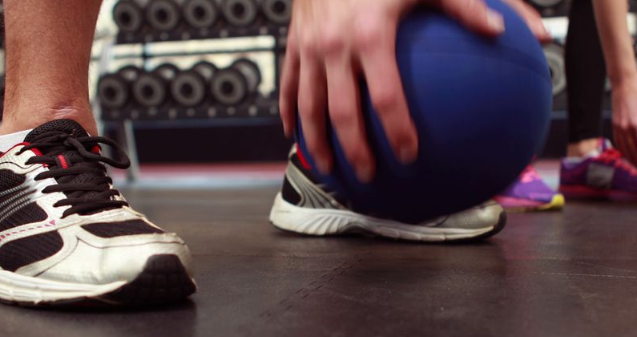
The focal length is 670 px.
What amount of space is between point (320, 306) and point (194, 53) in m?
4.95

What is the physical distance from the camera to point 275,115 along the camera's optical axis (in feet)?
11.4

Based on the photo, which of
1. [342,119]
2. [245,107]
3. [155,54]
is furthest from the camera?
[155,54]

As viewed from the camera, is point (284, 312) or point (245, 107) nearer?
point (284, 312)

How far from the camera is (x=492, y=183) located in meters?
0.64

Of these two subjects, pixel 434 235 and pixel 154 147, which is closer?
pixel 434 235

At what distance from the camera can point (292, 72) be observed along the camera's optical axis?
0.53m

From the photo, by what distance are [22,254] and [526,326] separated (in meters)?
0.47

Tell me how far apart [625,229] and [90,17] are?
3.18 ft

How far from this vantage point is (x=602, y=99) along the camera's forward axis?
1875 mm

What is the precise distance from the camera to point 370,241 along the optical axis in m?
1.05

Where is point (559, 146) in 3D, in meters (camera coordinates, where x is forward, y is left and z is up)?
(5.18, -1.90, 0.17)

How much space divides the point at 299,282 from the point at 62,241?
239mm

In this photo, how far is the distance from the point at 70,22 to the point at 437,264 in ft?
1.70

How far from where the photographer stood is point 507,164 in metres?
0.63

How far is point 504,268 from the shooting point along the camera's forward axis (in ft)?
2.60

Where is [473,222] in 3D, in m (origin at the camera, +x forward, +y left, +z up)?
(1.00, -0.23, -0.08)

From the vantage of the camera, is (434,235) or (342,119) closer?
(342,119)

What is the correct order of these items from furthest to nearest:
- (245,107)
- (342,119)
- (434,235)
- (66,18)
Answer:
(245,107) → (434,235) → (66,18) → (342,119)

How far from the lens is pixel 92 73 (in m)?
4.81

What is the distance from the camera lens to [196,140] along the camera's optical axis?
232 inches

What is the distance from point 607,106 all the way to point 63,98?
9.40ft

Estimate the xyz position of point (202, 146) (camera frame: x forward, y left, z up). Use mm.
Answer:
(5877, 1008, 191)
